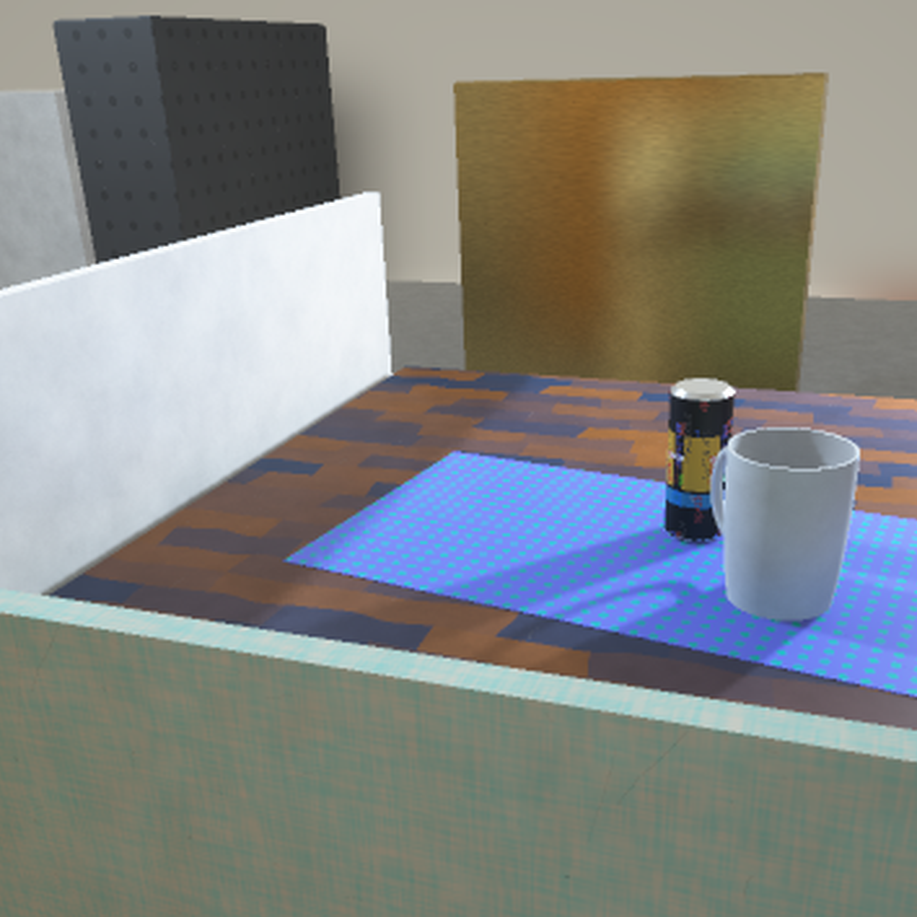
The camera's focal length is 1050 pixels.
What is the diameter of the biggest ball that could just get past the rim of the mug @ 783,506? 3.5 in
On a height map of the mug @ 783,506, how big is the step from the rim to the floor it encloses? 4.7 in
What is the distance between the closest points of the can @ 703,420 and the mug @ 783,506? 0.8 in
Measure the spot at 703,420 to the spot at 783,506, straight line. 5.8 in
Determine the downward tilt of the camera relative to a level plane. 20°
